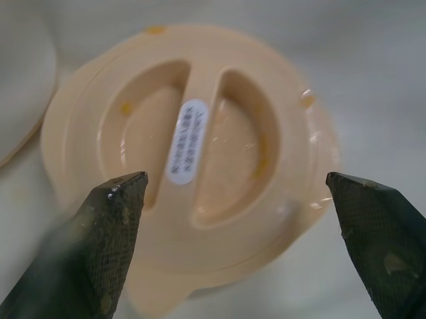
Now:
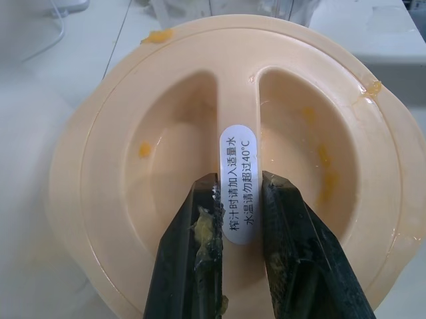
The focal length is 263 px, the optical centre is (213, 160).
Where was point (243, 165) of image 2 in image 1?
moved
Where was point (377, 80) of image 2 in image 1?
moved
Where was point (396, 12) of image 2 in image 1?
out of view
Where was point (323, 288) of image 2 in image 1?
on the gripper
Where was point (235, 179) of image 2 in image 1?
moved
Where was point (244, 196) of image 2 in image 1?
moved
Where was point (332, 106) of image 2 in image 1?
moved
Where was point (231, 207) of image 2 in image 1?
moved
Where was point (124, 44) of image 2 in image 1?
out of view
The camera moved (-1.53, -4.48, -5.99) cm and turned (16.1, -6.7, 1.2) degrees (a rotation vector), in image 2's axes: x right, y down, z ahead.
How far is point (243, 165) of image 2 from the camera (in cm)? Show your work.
Same point in image 1: it moved, so can't triangulate
Depth ≈ 9.3 cm
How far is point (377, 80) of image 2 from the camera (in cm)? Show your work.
Same point in image 1: it moved, so can't triangulate
Depth ≈ 11.1 cm
